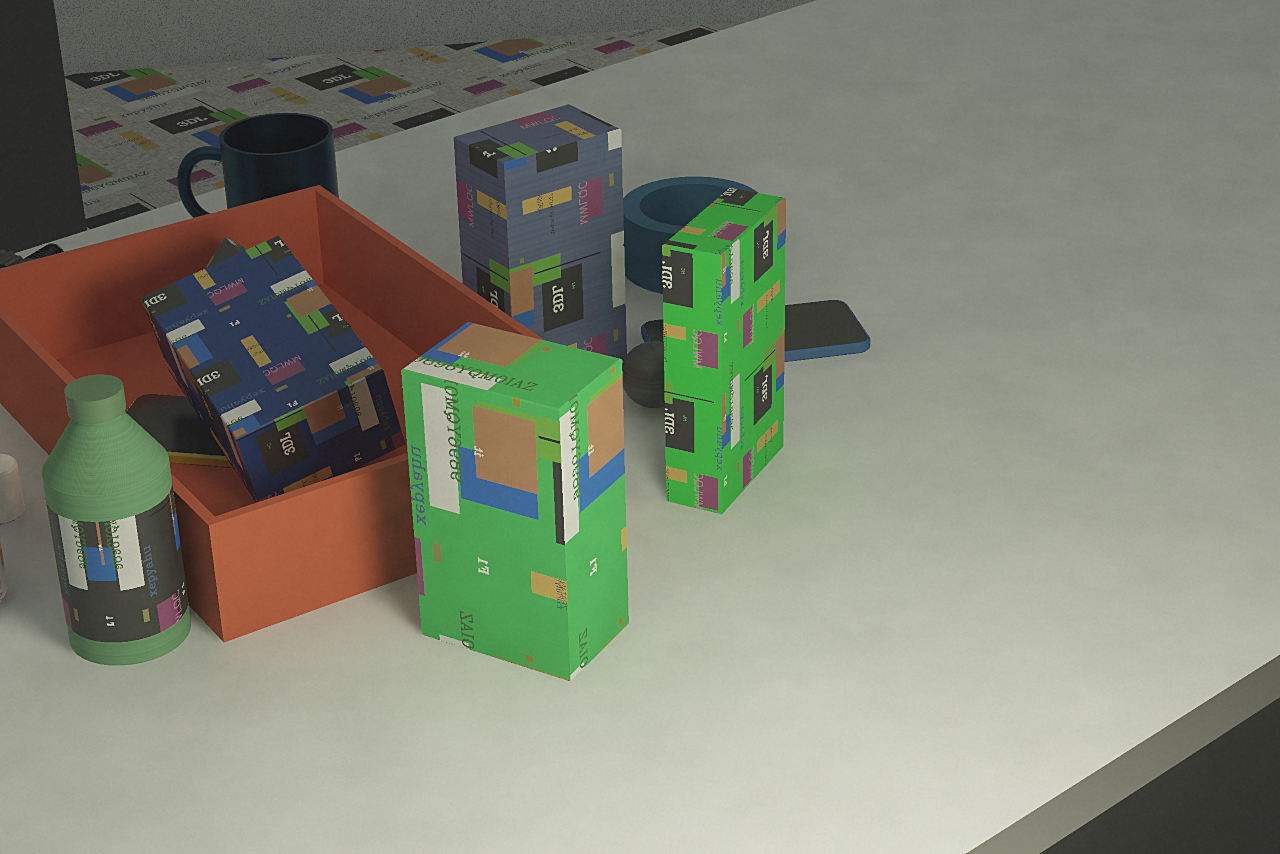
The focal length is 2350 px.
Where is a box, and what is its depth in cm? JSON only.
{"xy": [518, 497], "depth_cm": 120.4}
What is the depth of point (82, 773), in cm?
118.3
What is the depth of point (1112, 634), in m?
1.27
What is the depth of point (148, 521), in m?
1.23
